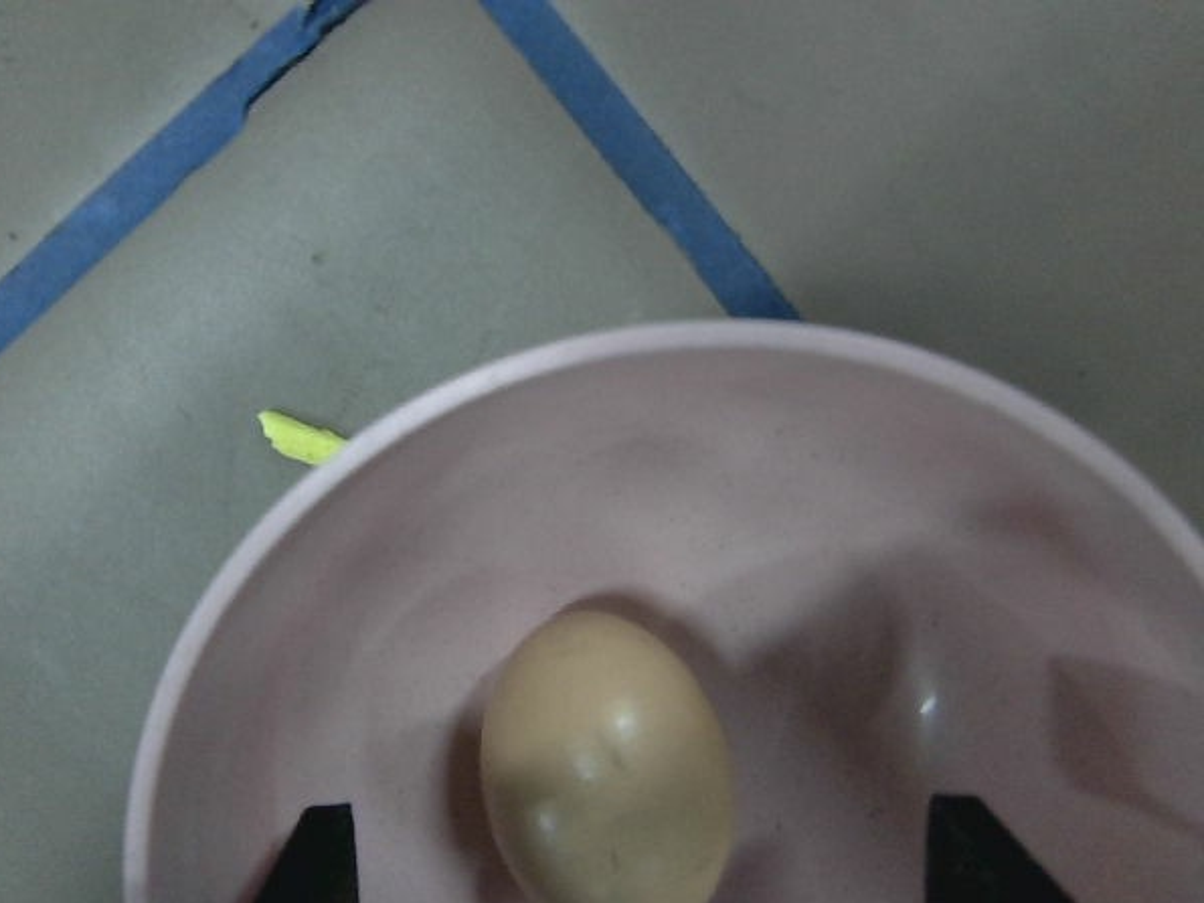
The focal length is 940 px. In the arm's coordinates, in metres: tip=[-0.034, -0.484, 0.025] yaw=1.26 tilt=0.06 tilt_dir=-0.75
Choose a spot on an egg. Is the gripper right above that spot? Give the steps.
Egg: at (608, 800)
Where the gripper would land: (634, 825)
Offset right in the picture ≈ -0.005 m
Offset up in the picture ≈ 0.009 m
Picture right, in the arm's axes = (cos(yaw), sin(yaw)) = (cos(1.26), sin(1.26)) = (0.306, 0.952)
Picture up, in the arm's axes = (-sin(yaw), cos(yaw)) = (-0.952, 0.306)
Move = offset right × picture right + offset up × picture up = -0.005 × (0.306, 0.952) + 0.009 × (-0.952, 0.306) = (-0.010, -0.002) m
New position = tip + move = (-0.034, -0.484) + (-0.010, -0.002) = (-0.044, -0.486) m
Distance to move = √((-0.010)² + (-0.002)²) = 0.010 m
Lined up (within 0.02 m)? 0.010 < 0.02, so yes
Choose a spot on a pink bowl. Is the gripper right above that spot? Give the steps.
Pink bowl: at (820, 549)
Where the gripper would land: (634, 825)
Offset right in the picture ≈ 0.035 m
Offset up in the picture ≈ 0.045 m
Picture right, in the arm's axes = (cos(yaw), sin(yaw)) = (cos(1.26), sin(1.26)) = (0.306, 0.952)
Picture up, in the arm's axes = (-sin(yaw), cos(yaw)) = (-0.952, 0.306)
Move = offset right × picture right + offset up × picture up = 0.035 × (0.306, 0.952) + 0.045 × (-0.952, 0.306) = (-0.032, 0.047) m
New position = tip + move = (-0.034, -0.484) + (-0.032, 0.047) = (-0.066, -0.437) m
Distance to move = √((-0.032)² + 0.047²) = 0.057 m
Lined up (within 0.02 m)? 0.057 ≥ 0.02, so no
